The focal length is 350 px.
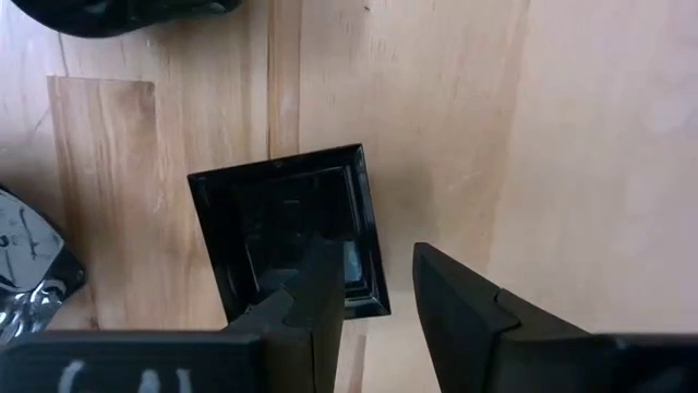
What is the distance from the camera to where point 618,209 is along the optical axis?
13.4cm

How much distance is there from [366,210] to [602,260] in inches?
3.83

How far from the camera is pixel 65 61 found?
13.6 centimetres

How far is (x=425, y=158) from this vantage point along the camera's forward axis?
5.32 inches

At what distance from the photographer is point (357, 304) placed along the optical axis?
0.448ft

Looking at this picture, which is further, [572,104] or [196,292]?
[196,292]

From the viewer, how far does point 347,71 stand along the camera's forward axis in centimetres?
13.0

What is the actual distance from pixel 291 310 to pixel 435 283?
0.038 m

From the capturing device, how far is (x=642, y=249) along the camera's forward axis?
13.7 cm

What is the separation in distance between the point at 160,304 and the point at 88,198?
5.5cm

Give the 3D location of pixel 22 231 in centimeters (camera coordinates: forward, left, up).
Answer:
(13.3, 12.5, -1.2)

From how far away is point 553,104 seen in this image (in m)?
0.128

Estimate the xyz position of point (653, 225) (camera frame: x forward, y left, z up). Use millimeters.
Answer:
(135, -117, -10)

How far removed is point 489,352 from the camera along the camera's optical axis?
2.43 inches

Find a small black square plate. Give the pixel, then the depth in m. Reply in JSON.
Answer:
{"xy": [290, 228], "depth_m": 0.133}

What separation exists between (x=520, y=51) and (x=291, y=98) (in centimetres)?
8.4

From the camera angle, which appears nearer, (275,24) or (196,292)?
(275,24)
